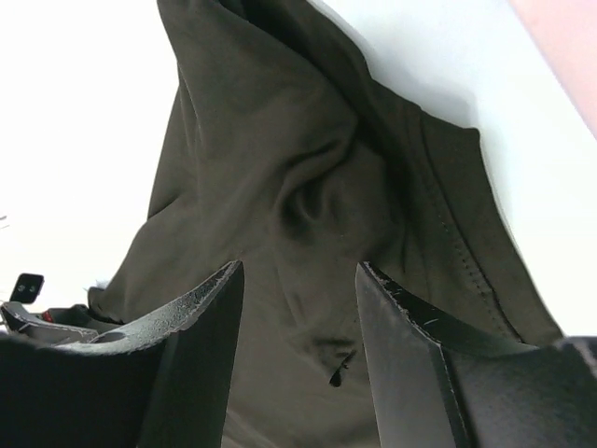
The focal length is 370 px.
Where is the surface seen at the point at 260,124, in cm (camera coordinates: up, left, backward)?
(4.6, 1.9, -16.3)

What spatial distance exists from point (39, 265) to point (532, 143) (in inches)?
37.08

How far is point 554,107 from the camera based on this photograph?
0.359 ft

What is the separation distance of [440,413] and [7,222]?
98.9 cm

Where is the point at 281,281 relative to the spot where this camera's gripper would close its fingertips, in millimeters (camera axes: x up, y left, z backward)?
(-14, 11, -57)

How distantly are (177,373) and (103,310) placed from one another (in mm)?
544

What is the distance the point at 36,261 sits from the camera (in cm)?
79.1

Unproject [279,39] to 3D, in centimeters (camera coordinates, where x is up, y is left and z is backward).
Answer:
(7.6, 1.0, -14.7)

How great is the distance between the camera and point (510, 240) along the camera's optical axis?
0.441 feet

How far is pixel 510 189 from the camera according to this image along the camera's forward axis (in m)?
0.128

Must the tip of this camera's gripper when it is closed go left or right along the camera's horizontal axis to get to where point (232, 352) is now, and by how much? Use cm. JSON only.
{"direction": "left", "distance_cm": 2.3}

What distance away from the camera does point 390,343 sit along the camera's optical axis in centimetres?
9.3

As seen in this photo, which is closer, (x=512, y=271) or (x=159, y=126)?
(x=512, y=271)

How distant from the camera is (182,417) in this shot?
7.6cm

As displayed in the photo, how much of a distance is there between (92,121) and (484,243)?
32.7cm

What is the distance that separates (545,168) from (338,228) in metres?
0.084

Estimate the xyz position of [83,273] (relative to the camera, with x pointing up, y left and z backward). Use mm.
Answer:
(-73, 347, -571)

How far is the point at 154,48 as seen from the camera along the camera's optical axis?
8.56 inches

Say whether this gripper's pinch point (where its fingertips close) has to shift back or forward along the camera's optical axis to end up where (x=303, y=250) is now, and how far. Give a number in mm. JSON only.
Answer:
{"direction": "forward", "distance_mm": 35}

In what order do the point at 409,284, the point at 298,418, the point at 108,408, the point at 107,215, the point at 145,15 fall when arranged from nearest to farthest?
1. the point at 108,408
2. the point at 409,284
3. the point at 145,15
4. the point at 298,418
5. the point at 107,215

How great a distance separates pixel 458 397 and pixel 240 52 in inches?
5.63

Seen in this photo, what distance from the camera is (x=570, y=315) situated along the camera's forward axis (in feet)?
0.440

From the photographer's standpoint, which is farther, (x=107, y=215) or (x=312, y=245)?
(x=107, y=215)

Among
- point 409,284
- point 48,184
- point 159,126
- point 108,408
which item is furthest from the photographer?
point 48,184

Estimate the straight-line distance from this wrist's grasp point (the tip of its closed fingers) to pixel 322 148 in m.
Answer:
0.051

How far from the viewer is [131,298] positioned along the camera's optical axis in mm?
444

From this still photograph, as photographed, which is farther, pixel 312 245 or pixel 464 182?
pixel 312 245
